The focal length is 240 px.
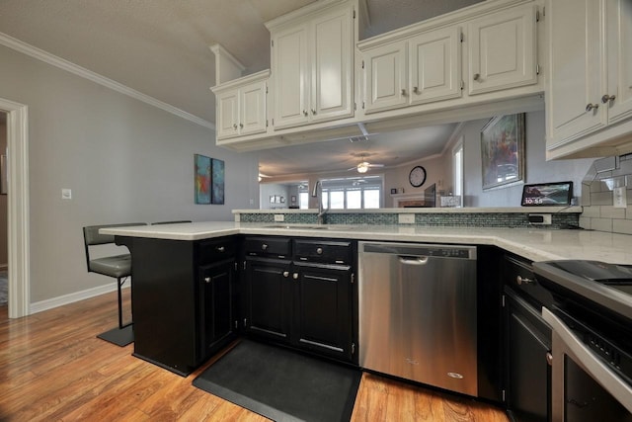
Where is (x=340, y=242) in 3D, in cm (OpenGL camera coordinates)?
(15, -19, -146)

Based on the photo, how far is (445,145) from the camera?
5.33 metres

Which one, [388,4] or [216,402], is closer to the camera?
[216,402]

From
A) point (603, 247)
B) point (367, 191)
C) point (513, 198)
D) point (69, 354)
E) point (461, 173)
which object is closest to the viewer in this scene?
point (603, 247)

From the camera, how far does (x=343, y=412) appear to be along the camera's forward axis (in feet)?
3.97

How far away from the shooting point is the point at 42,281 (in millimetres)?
2402

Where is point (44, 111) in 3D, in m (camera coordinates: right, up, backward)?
(-2.75, 1.01, -2.41)

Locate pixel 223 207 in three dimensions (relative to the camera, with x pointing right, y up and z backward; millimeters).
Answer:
(-1800, 77, -4629)

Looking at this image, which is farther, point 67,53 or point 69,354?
point 67,53

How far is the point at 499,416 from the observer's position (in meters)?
1.17

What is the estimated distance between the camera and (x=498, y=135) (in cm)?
248

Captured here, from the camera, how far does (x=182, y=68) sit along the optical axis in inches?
105

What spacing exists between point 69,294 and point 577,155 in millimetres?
4370

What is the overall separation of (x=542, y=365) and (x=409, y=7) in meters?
2.33

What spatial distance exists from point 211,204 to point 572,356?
456 cm

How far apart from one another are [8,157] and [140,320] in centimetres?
209

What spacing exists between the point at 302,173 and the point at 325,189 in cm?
126

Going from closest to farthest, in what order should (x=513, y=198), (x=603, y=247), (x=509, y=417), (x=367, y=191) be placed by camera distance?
(x=603, y=247) → (x=509, y=417) → (x=513, y=198) → (x=367, y=191)

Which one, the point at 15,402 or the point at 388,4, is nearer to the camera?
the point at 15,402

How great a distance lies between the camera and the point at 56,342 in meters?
1.83

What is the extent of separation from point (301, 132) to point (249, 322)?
1.54 meters

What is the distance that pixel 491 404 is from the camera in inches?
48.6

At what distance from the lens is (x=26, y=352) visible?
1696 mm
